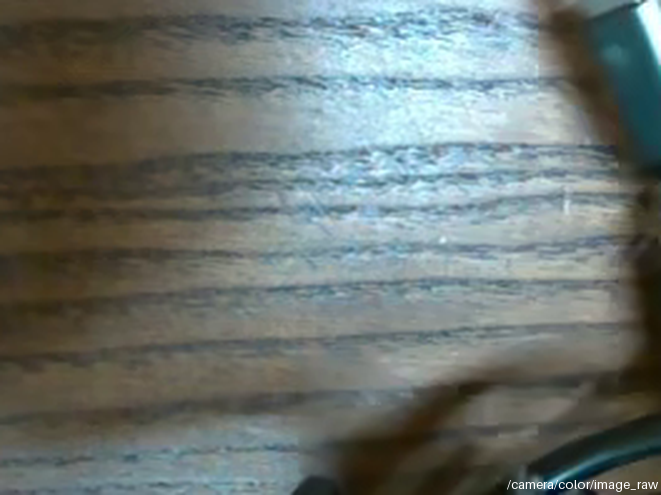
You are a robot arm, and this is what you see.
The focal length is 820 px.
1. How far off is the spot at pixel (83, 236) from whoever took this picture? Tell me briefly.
Looks like 0.106 meters.
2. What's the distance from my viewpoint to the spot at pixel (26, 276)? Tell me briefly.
The depth is 0.106 meters.
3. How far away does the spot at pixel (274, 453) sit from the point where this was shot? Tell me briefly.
Looks like 0.116 meters.
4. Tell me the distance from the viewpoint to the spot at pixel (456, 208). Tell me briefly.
Roughly 0.112 meters.
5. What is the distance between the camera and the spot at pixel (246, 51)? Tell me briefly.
Estimated at 0.105 meters.
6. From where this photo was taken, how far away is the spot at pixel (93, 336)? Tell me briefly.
Estimated at 0.109 meters.
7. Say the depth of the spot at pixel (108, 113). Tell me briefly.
Depth: 0.104 meters.
